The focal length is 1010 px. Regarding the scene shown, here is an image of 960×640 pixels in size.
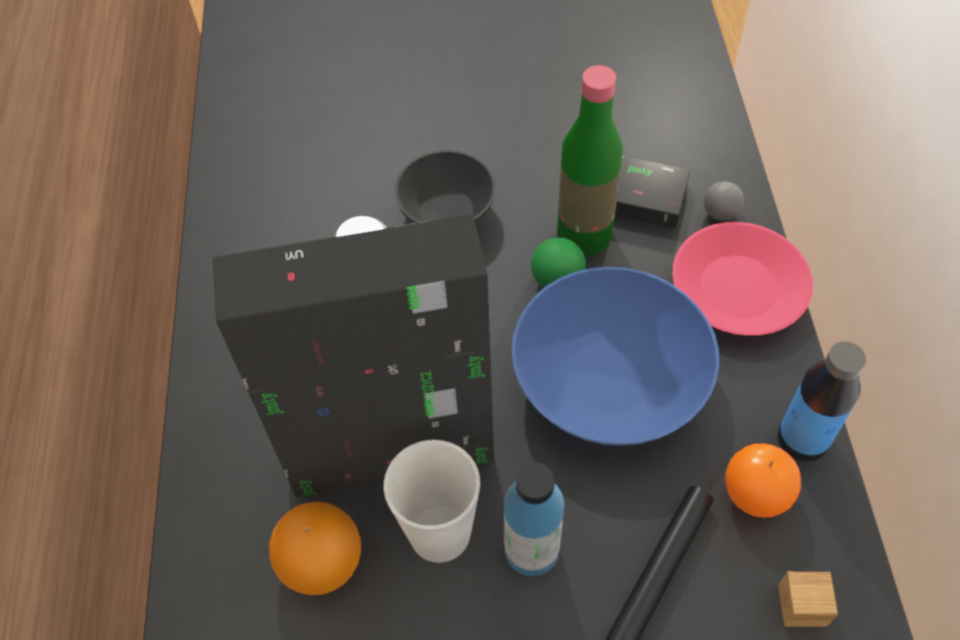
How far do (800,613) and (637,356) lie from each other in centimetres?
29.3

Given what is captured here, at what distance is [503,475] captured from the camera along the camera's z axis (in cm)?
95.5

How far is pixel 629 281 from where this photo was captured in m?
1.02

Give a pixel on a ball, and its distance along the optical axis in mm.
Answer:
(556, 260), 1023 mm

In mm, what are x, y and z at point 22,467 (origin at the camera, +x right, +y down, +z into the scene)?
(-433, 139, 955)

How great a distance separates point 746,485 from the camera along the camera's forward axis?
0.89 metres

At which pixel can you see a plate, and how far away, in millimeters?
(744, 277), 1066 millimeters

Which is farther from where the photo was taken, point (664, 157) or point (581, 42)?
point (581, 42)

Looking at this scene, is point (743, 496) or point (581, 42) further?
point (581, 42)

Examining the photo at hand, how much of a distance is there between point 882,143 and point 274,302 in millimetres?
995

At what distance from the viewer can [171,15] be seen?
1.65m

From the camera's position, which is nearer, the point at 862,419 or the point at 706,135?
the point at 706,135

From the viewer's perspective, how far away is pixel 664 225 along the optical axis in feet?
3.64

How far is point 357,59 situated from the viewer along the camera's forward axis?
1.27m

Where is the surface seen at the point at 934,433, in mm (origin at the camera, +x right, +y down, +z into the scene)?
(584, 146, 1297)

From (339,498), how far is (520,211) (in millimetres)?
384

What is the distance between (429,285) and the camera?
70.4cm

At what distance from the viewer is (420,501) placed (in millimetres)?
917

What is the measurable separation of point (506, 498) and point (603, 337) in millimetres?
264
